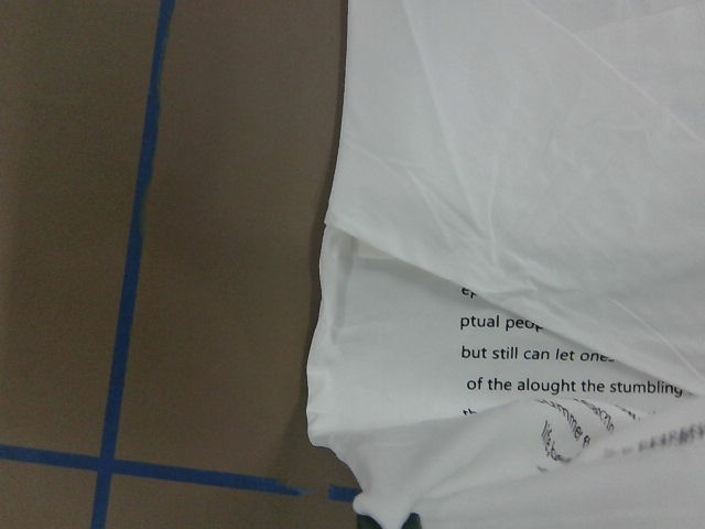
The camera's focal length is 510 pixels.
true distance the spot at pixel (56,391) to the spot at pixel (215,163): 19 cm.
lens-to-spot at pixel (252,213) distance: 36 cm.
the spot at pixel (399,418) range from camera: 37 cm.
estimated depth of the spot at pixel (415,182): 37 cm.
